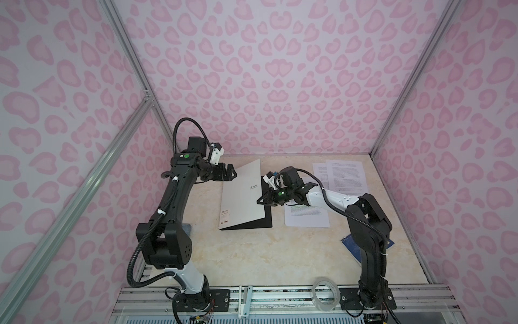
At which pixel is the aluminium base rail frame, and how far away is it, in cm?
(434, 304), 74.2 cm
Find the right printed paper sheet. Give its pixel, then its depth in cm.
(342, 175), 113.1 cm
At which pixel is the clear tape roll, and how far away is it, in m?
(323, 307), 0.716 m
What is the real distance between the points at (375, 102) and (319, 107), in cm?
27.4
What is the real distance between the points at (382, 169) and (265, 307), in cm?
97.8
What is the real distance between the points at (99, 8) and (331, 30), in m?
0.819
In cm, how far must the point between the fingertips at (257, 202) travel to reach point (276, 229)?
16.5
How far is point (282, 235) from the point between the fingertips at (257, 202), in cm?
19.7
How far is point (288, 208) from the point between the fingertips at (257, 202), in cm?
19.7
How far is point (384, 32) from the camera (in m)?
0.787
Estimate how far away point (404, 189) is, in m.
1.017
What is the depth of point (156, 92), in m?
0.944
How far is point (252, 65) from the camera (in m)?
0.878
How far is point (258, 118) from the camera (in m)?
1.075
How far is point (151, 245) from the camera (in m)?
0.452
